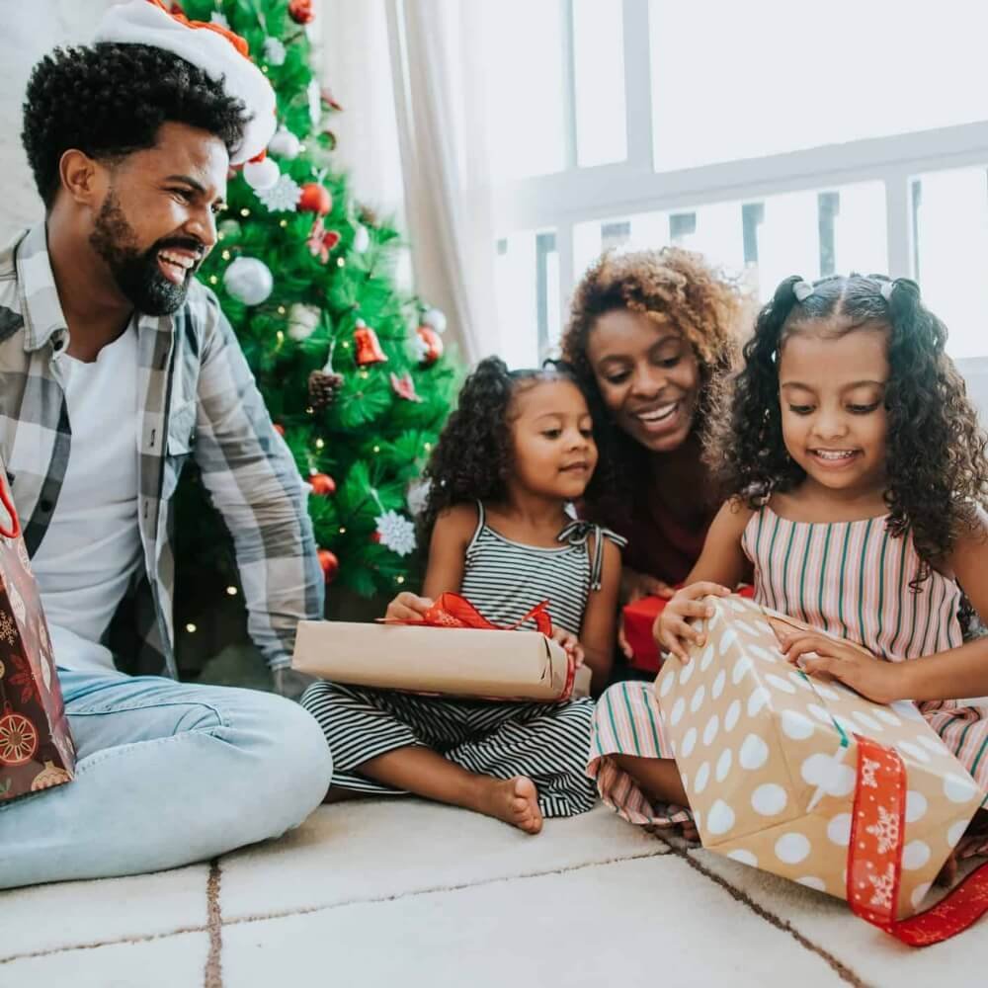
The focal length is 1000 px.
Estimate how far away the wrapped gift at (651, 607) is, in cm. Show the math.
Edge pixels: (638, 672), (747, 584)
True size ~ 23.1 cm
Size in the image = sqrt((747 - 638)**2 + (672 - 584)**2) = 140 px
Distance = focal length * true size / size in the image = 1000 * 23.1 / 140 = 165.0 cm
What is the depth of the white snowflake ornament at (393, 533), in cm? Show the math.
Edge pixels: (396, 512), (396, 554)
True size ~ 7.9 cm
Size in the image = 554 - 512 = 42 px
Distance = focal length * true size / size in the image = 1000 * 7.9 / 42 = 188.1 cm
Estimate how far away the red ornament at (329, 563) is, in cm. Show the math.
Edge pixels: (320, 549), (329, 582)
True size ~ 6.5 cm
Size in the image = sqrt((329 - 320)**2 + (582 - 549)**2) = 34 px
Distance = focal length * true size / size in the image = 1000 * 6.5 / 34 = 191.2 cm
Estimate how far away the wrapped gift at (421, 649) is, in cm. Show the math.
Edge pixels: (294, 642), (583, 667)
True size ~ 39.0 cm
Size in the image = sqrt((583 - 294)**2 + (667 - 642)**2) = 290 px
Distance = focal length * true size / size in the image = 1000 * 39.0 / 290 = 134.5 cm
